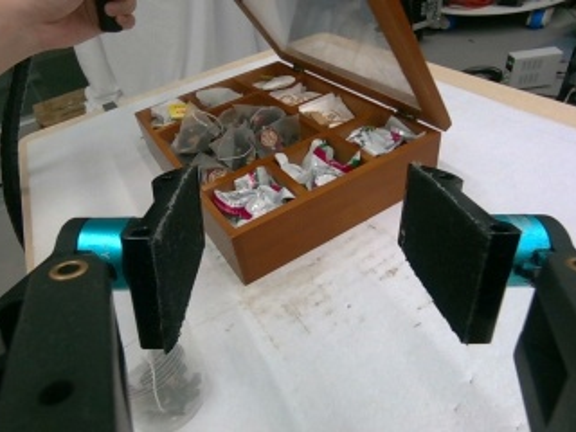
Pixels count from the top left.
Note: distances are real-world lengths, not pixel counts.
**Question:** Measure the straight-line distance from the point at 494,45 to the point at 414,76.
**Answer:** around 264.5 centimeters

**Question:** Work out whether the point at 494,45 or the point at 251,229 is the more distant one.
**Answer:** the point at 494,45

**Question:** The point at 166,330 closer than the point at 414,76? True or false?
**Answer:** true

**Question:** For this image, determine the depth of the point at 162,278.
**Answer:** around 7.8 centimeters

